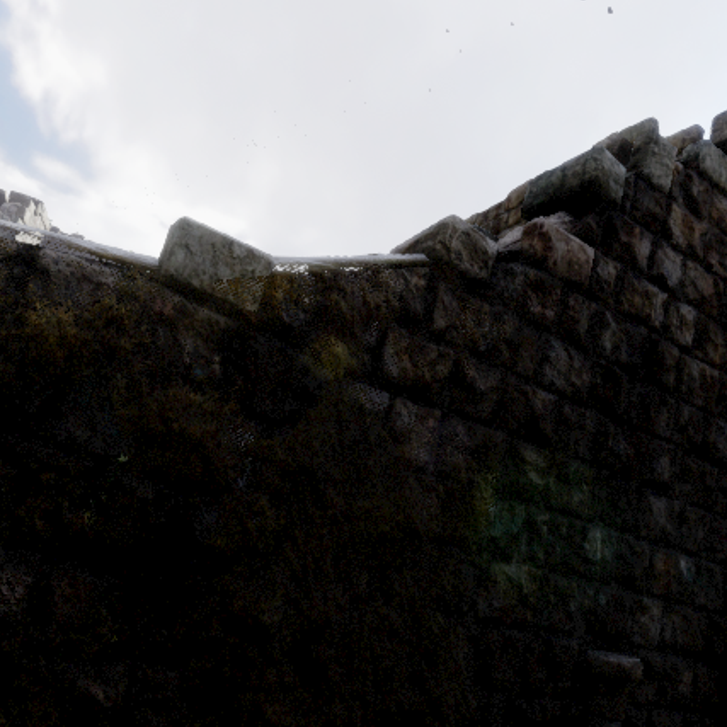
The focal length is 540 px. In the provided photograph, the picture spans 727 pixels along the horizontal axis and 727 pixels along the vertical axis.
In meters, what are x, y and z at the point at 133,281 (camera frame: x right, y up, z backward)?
(-1.13, 0.39, -2.73)

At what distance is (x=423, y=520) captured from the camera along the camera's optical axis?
3321 mm

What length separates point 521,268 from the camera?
13.0 feet

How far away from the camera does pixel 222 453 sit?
9.23 feet

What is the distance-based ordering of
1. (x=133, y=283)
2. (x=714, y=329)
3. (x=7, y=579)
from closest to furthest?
(x=7, y=579) < (x=133, y=283) < (x=714, y=329)

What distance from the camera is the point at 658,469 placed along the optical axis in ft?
14.5

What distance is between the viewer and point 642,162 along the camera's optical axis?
466cm

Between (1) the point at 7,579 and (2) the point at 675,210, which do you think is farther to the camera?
(2) the point at 675,210

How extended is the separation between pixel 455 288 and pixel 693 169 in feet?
9.71

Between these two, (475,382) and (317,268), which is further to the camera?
(475,382)

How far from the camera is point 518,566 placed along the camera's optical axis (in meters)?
3.68

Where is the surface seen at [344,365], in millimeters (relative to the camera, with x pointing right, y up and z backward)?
(-108, -19, -3211)

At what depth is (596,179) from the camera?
428 cm

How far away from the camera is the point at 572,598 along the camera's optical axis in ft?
12.8

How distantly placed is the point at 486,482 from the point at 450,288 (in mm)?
1310

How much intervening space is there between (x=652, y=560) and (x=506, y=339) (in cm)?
229

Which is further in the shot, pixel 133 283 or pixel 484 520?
pixel 484 520

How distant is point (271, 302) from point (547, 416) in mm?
2178

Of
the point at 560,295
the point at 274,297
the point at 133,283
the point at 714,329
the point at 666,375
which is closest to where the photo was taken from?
the point at 133,283

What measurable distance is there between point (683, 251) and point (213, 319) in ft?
13.5

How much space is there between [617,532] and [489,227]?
8.28 m

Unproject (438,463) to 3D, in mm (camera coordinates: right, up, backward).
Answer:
(482, -652, -3452)

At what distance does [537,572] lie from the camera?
375 cm
